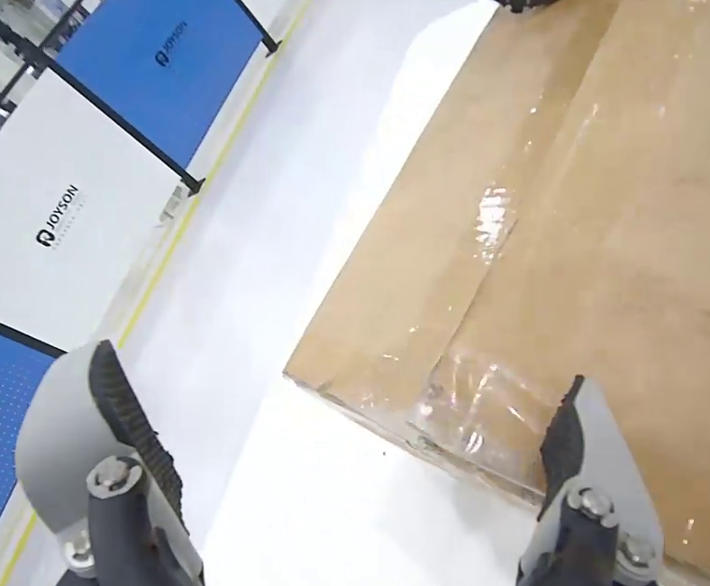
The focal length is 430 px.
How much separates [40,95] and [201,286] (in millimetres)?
1493

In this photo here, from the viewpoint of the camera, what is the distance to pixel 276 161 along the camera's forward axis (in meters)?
2.610

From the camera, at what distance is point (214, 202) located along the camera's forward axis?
2851 mm

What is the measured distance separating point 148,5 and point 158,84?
0.514 metres

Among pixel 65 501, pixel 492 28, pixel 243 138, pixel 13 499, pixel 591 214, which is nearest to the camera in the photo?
pixel 65 501

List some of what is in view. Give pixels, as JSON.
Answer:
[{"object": "box", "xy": [687, 234]}]

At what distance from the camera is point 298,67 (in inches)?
128.49

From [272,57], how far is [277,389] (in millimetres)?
3902

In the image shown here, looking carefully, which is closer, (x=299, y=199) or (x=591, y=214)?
(x=591, y=214)

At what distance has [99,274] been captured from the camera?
8.671 ft

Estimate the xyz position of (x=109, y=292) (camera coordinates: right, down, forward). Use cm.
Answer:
(-153.9, -1.0, 267.2)

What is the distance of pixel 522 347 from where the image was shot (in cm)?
16.9

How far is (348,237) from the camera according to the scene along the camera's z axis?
0.580 metres

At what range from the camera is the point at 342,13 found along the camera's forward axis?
10.846 ft

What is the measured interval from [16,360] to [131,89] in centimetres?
185.1

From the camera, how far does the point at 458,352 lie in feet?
0.603

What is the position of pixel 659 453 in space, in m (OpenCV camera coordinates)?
(0.091, 0.047, 0.121)

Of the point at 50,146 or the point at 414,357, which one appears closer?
the point at 414,357
